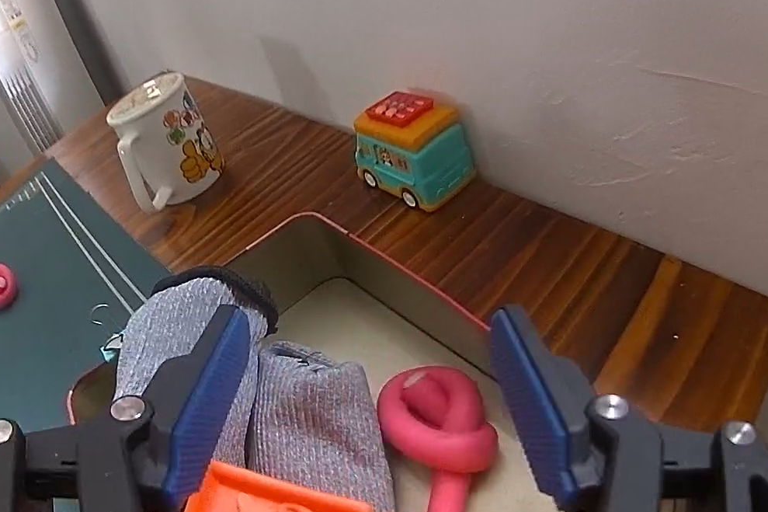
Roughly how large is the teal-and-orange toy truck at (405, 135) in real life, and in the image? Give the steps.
Physical size ~ 8.5 cm
Opposite edges: (392, 93), (430, 211)
Apparent size = sqrt((430 - 392)**2 + (211 - 93)**2) = 124 px
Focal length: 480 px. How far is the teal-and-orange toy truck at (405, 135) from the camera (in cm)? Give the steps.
Depth = focal length * physical size / apparent size = 480 * 8.5 / 124 = 32.9 cm
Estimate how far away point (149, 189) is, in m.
0.416
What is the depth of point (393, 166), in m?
0.327
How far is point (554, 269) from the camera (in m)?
0.257
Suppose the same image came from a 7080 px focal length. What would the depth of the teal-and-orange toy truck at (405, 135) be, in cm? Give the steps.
Depth = focal length * physical size / apparent size = 7080 * 8.5 / 124 = 485.3 cm
